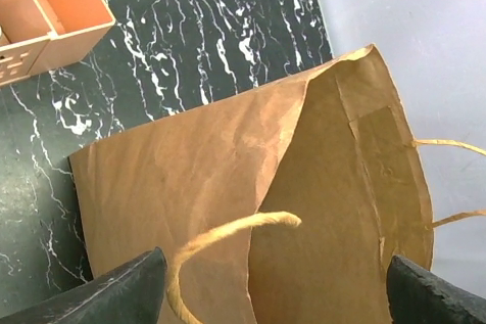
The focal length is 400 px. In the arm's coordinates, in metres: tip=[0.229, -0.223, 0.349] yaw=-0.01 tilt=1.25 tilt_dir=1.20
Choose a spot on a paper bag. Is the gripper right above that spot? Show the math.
Paper bag: at (317, 144)
Going straight down, the gripper lands at: (25, 281)
Gap right in the picture ≈ 0.168 m
Gap up in the picture ≈ 0.125 m
Picture right, in the arm's axes = (cos(yaw), sin(yaw)) = (cos(-0.01), sin(-0.01)) = (1.000, -0.010)
Picture up, in the arm's axes = (-sin(yaw), cos(yaw)) = (0.010, 1.000)
Move = gap right × picture right + gap up × picture up = 0.168 × (1.000, -0.010) + 0.125 × (0.010, 1.000) = (0.169, 0.123) m
Goal = tip + move = (0.229, -0.223) + (0.169, 0.123) = (0.398, -0.100) m
Distance to move = √(0.169² + 0.123²) = 0.209 m
Lined up (within 0.02 m)? 0.209 ≥ 0.02, so no
